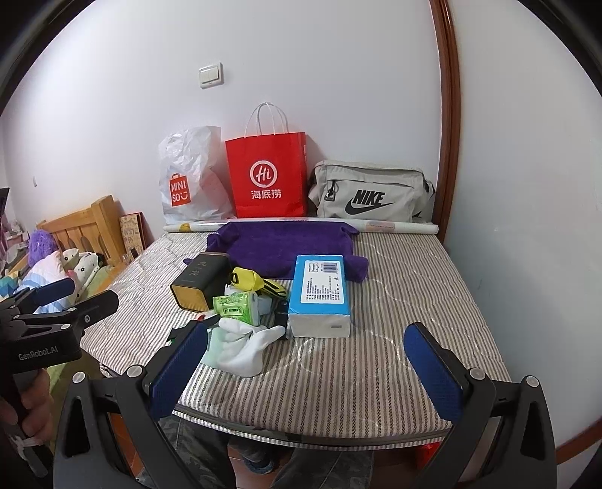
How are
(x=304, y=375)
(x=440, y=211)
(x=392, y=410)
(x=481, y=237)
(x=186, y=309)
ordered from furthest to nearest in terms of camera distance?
(x=440, y=211) > (x=481, y=237) > (x=186, y=309) > (x=304, y=375) > (x=392, y=410)

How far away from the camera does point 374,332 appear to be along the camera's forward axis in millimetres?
351

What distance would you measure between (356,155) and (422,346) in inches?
28.95

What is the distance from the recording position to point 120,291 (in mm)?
440

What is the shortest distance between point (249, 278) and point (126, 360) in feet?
0.928

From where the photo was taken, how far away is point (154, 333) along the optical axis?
1.144 feet

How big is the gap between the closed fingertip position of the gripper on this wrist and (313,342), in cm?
23.4

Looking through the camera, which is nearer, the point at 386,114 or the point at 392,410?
the point at 392,410

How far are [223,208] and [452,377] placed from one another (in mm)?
758

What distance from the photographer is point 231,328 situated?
1.008ft

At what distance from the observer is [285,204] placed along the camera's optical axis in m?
0.702

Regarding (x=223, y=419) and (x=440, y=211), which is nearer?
(x=223, y=419)

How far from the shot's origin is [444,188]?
2.262 feet

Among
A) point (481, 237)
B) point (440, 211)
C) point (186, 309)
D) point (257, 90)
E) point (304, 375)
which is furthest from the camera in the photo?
point (440, 211)

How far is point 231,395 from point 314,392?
0.114 metres

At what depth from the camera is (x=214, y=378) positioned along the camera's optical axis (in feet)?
0.934

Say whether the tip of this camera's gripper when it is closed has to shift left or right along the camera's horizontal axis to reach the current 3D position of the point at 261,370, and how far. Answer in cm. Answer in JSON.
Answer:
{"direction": "left", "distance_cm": 6.4}

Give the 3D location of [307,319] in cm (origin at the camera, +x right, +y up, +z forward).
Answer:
(0.3, -9.1, 32.0)

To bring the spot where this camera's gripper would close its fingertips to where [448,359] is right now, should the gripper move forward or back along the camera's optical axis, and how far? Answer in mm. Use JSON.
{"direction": "back", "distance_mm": 58}

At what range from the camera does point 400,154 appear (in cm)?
69.0

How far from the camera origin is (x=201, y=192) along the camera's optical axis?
2.109ft

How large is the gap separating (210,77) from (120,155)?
560mm

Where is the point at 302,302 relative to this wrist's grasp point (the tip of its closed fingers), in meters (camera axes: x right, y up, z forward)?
(-0.006, -0.032, 0.206)

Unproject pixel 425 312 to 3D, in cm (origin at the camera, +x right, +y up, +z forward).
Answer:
(22.1, -10.6, 37.7)

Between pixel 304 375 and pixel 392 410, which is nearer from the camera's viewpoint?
pixel 392 410

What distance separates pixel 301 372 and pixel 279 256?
0.303 metres

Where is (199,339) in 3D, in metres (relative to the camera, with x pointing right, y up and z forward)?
(-0.050, -0.039, 0.096)
